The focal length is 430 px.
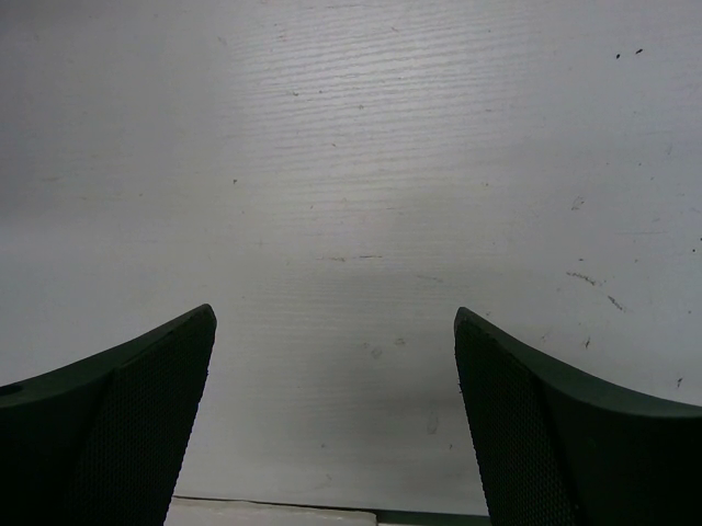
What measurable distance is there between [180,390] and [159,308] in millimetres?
162

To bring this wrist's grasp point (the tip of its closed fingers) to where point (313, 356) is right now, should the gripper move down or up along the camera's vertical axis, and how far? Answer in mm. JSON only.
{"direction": "down", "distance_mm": 35}

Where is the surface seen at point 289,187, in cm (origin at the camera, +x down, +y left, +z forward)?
(-4.6, 3.5, 24.3)

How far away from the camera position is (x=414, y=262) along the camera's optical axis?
0.781 ft

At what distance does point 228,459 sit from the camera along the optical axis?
0.898ft

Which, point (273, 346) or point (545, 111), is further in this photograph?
point (273, 346)

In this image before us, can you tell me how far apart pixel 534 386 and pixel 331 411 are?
0.192 meters

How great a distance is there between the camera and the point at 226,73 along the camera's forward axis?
239 millimetres

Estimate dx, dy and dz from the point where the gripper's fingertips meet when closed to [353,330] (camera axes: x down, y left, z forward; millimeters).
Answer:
(19, -8, 100)

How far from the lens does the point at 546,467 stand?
0.078 m

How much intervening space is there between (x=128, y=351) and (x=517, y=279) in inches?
7.60

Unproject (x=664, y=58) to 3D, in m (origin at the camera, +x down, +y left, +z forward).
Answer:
(-0.102, -0.152, 0.206)

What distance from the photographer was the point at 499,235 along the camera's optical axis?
0.229 metres

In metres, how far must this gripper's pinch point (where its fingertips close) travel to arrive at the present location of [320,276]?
0.099

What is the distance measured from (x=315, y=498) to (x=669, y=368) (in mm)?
217

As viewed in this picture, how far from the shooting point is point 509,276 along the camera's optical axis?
0.759 ft

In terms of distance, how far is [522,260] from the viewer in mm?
229

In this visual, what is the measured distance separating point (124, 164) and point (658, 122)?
292mm

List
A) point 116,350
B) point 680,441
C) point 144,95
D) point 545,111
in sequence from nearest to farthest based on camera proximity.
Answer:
point 680,441, point 116,350, point 545,111, point 144,95

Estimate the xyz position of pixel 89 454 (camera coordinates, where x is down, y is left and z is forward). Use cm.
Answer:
(3.4, 4.9, 7.9)

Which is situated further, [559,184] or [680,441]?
[559,184]

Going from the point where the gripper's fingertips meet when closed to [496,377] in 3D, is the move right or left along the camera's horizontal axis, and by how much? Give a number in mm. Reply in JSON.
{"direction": "right", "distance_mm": 42}

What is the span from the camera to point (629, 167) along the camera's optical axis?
0.215m

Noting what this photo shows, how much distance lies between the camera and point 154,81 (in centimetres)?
24.6

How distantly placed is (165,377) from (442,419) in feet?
0.593

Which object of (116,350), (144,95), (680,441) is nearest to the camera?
(680,441)

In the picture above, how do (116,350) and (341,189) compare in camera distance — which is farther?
(341,189)
